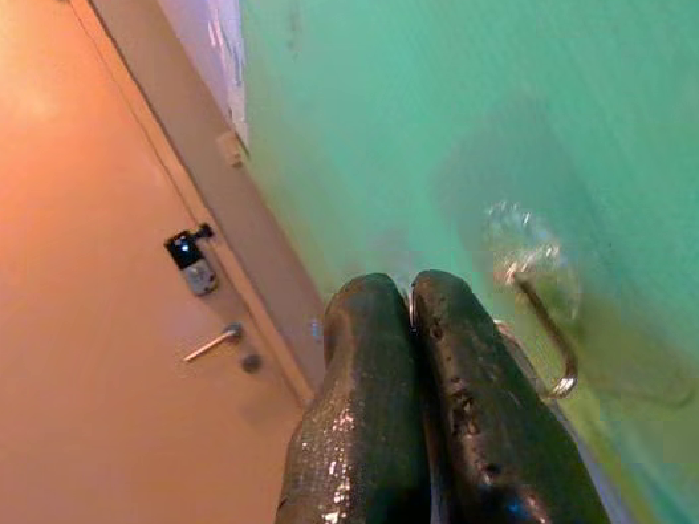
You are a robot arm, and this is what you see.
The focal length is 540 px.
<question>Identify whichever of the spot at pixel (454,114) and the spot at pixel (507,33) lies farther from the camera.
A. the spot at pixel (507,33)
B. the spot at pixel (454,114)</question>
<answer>B.</answer>
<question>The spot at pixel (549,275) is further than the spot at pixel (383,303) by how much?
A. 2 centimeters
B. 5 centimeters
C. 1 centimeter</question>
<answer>A.</answer>
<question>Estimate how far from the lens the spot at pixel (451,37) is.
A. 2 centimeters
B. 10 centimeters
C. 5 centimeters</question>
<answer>B.</answer>
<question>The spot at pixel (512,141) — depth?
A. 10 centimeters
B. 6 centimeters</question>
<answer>A.</answer>
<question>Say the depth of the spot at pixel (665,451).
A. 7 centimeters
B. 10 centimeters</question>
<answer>B.</answer>
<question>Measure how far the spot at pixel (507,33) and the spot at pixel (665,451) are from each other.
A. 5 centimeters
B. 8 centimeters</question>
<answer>B.</answer>
